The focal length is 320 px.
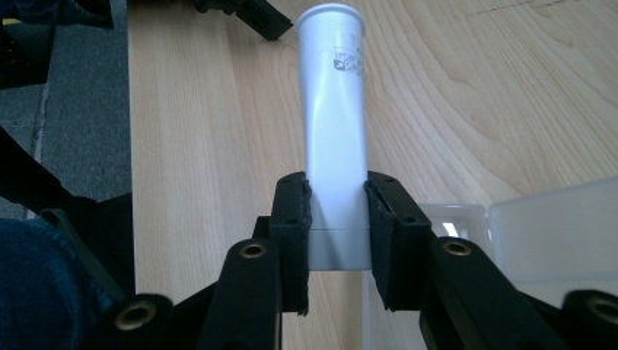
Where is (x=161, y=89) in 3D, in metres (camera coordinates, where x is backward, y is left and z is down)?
(-0.246, 0.115, -0.066)

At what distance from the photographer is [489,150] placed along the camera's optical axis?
220 mm

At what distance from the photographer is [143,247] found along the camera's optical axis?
7.77 inches

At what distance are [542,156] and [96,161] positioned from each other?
1062 mm

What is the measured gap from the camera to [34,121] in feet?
3.256

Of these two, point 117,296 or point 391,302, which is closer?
point 391,302

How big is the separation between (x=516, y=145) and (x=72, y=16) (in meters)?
0.357

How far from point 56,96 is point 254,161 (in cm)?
115.6

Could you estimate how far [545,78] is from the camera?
0.799 ft

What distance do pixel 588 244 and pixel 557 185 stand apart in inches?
1.54

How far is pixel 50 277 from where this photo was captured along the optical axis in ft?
0.714

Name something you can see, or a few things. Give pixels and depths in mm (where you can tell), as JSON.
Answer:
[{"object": "white tube", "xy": [333, 110], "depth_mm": 88}, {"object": "clear plastic box", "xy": [541, 241]}]

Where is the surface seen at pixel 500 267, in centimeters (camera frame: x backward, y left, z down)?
(-18.9, -11.6, 5.6)

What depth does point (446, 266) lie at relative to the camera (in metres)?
0.062

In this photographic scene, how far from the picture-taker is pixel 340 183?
0.087 meters

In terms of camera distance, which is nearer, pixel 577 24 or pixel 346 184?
pixel 346 184

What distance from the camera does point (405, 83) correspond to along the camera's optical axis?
24.4cm

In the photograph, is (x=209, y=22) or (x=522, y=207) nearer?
(x=522, y=207)
